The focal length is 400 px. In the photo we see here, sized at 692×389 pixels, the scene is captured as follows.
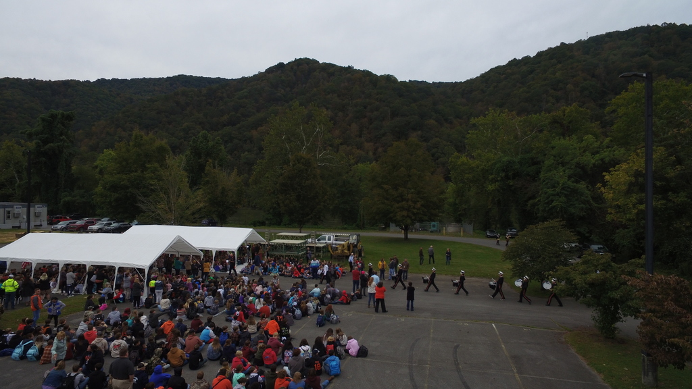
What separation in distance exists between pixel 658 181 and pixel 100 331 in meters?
23.7

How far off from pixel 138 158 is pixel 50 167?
20355 mm

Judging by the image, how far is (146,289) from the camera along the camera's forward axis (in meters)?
17.1

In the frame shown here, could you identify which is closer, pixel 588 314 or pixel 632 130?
pixel 588 314

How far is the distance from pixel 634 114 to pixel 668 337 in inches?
1650

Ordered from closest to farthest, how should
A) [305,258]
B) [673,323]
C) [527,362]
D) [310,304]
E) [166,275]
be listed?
[673,323]
[527,362]
[310,304]
[166,275]
[305,258]

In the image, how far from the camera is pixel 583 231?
36.7 m

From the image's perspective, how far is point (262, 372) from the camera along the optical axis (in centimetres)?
940

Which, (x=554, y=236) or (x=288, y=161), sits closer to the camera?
(x=554, y=236)

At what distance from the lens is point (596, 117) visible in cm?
7225

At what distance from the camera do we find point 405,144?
42.2 meters

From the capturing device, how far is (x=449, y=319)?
602 inches

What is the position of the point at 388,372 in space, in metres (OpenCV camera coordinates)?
(1.11, 4.62, 10.33)

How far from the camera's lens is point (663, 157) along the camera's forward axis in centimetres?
2016

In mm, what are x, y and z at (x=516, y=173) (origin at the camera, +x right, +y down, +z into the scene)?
(19606, -2368, 45750)

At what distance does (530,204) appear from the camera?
41562mm

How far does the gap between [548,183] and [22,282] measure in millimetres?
40341

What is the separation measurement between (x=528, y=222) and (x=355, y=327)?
37809 millimetres

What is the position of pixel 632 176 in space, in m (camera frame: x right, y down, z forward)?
(15.96, -1.00, 22.16)

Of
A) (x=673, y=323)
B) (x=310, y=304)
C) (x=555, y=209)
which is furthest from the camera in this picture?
(x=555, y=209)

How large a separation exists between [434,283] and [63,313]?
16702 mm

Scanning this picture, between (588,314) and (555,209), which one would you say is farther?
(555,209)

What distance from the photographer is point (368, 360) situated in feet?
36.5
